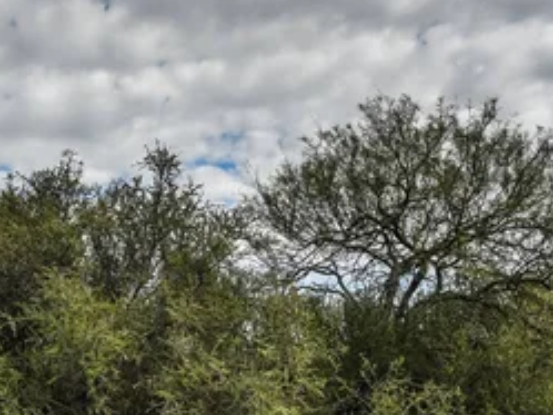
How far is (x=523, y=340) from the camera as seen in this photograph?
747cm

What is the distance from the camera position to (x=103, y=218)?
6.55m

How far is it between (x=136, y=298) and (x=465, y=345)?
368 centimetres

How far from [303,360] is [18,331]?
2851mm

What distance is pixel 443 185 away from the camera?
8.91m

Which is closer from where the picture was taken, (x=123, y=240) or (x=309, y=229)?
(x=123, y=240)

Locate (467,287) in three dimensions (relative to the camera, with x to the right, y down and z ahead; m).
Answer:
(2.41, 1.09, 8.55)

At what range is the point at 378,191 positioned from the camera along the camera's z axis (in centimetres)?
906

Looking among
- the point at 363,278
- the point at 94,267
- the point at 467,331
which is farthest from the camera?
the point at 363,278

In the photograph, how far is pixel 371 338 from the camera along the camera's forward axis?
7.16 m

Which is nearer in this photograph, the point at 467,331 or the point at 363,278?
the point at 467,331

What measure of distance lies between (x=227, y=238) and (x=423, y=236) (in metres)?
3.52

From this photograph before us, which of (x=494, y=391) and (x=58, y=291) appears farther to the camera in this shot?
(x=494, y=391)

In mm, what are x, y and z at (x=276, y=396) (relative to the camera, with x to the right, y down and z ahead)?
(-3, 1616, 5199)

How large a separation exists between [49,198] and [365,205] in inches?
174

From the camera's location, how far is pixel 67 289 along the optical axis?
17.6 ft

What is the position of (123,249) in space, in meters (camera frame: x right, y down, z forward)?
(-1.68, 0.46, 6.59)

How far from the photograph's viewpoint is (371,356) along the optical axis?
7032 millimetres

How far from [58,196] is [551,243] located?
6.51 metres

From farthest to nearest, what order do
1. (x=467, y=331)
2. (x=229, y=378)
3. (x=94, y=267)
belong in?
1. (x=467, y=331)
2. (x=94, y=267)
3. (x=229, y=378)

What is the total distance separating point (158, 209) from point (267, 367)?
2.26 meters

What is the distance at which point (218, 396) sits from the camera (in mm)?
5148

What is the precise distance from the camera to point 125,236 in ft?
21.7
